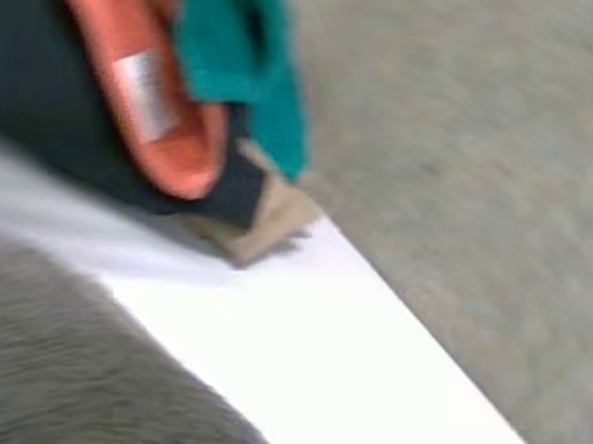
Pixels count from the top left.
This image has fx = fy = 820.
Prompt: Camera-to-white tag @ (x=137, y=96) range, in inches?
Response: Depth: 18.5 inches.

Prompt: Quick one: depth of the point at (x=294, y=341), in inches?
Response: I'd say 19.5 inches.

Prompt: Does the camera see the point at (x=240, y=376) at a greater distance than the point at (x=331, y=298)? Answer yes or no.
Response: No

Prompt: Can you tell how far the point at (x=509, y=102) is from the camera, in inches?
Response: That's 27.8 inches.

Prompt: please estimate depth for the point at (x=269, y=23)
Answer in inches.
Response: 22.0 inches.

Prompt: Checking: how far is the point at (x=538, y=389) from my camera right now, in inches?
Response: Estimated at 25.9 inches.

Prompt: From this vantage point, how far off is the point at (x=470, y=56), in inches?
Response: The depth is 28.8 inches.

